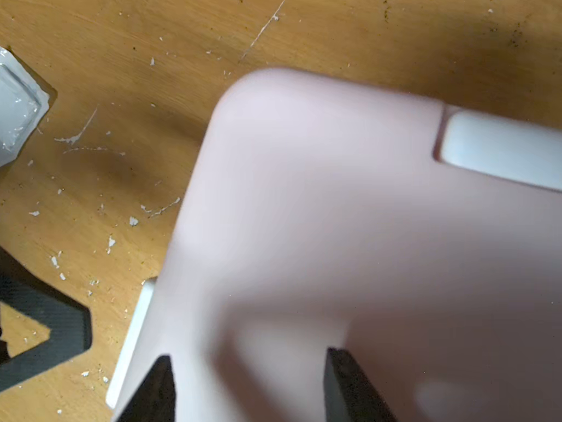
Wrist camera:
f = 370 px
Prompt: Next: pixel (444, 339) or pixel (376, 51), which is closer to the camera?
[A] pixel (444, 339)
[B] pixel (376, 51)
Response: [A] pixel (444, 339)

Prompt: Is pixel (104, 30) less than 100 mm out from the lens?
[A] No
[B] Yes
Response: [A] No

Prompt: camera to pixel (520, 227) longer than camera to pixel (135, 43)?
[A] No
[B] Yes
Response: [A] No

Prompt: Camera-to-pixel (252, 184) range?
[A] 176 mm
[B] 43 mm
[C] 110 mm
[D] 68 mm
Response: [C] 110 mm

Prompt: How far from the camera would you say pixel (506, 355) is?
[A] 185 mm
[B] 364 mm
[C] 94 mm
Response: [C] 94 mm

Prompt: Q: distance between pixel (444, 339) and pixel (520, 227)?
[A] 65 mm
[B] 15 mm
[C] 31 mm
Response: [C] 31 mm

